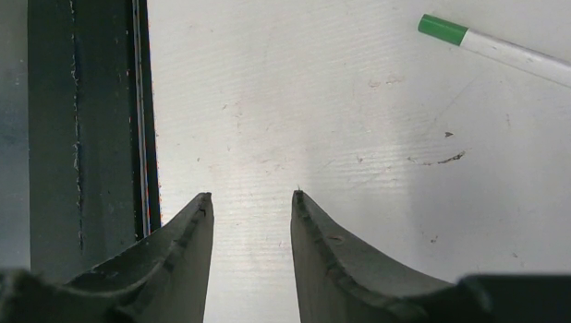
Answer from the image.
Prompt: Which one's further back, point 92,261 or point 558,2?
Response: point 92,261

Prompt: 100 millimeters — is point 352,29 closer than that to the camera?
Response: no

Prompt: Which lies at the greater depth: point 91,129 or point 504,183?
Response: point 91,129

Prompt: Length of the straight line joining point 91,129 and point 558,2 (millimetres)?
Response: 380

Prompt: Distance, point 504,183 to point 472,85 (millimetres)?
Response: 67

